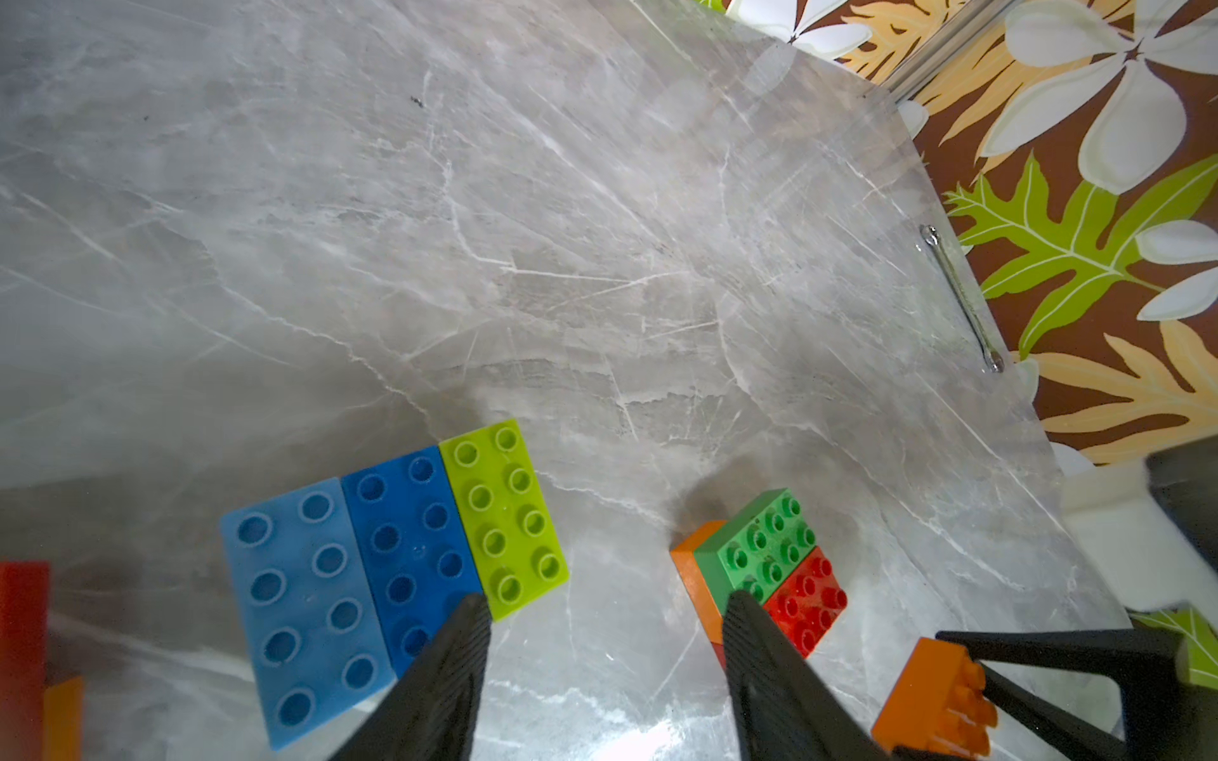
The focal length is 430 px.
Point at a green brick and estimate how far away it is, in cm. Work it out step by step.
Pixel: (492, 477)
Edge pixels: (465, 532), (545, 506)
Size in the image = sqrt((545 - 465)^2 + (532 - 506)^2) = 84 px
Real size: about 3.1 cm
Distance = focal length * real size / size in the image = 430 * 3.1 / 84 = 15.9 cm
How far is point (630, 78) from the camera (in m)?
0.346
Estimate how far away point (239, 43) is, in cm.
21.1
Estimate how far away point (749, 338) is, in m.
0.315
